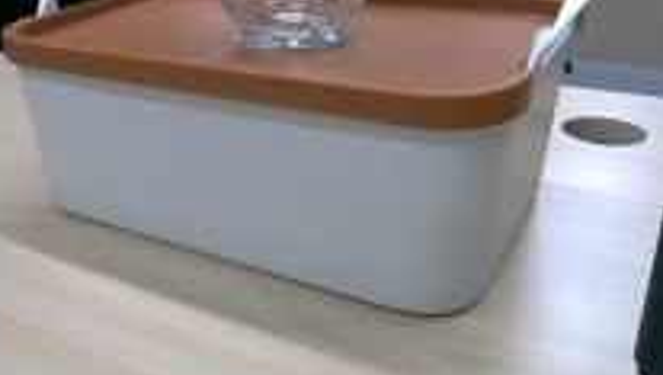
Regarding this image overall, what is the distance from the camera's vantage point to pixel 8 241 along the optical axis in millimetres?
342

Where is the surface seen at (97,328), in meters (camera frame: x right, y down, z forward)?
(-0.097, 0.059, 0.281)

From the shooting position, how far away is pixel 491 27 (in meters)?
0.35

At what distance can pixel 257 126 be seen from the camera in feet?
0.92

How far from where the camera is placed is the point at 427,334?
0.928ft

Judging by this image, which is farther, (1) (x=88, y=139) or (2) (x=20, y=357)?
(1) (x=88, y=139)

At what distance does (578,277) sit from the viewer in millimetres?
323

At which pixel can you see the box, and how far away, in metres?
(277, 177), 0.288 metres

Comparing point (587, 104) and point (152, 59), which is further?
point (587, 104)

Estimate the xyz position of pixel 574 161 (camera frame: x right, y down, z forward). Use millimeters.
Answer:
(140, -15, 431)

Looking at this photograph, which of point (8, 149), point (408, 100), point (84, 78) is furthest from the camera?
point (8, 149)

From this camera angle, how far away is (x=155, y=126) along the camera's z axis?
0.999 ft

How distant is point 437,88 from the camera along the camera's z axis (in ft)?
0.88

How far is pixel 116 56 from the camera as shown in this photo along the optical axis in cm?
29.3

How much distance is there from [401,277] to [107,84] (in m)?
0.15

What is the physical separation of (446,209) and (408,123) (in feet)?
0.13

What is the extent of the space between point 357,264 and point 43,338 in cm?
13.3

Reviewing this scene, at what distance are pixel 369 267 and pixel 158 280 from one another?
0.321ft
